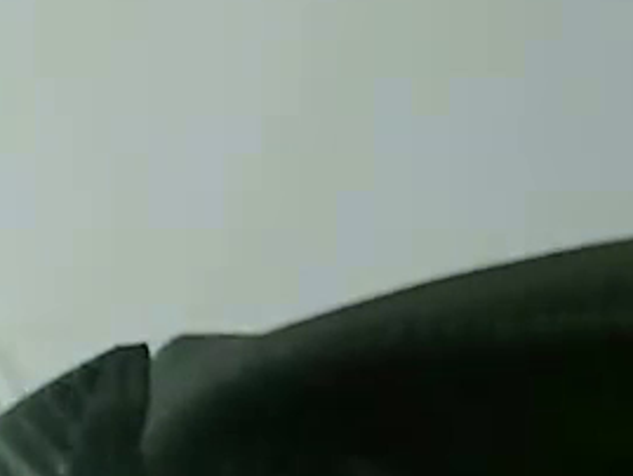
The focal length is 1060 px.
Of point (104, 203) and point (276, 434), the shallower in depth is point (276, 434).
Relative to the camera, point (52, 38) sits at a depth of 69.3cm.
Relative to the camera, point (62, 328) sits at a depth of 71.2cm.
The camera sees point (521, 213) at a depth of 65.7cm.
The picture puts point (130, 293) at a depth of 70.2cm.
The 3D distance between point (104, 203) and point (452, 17) comes to 25.4cm.
Measured from the camera, point (452, 17) is 65.1cm away.
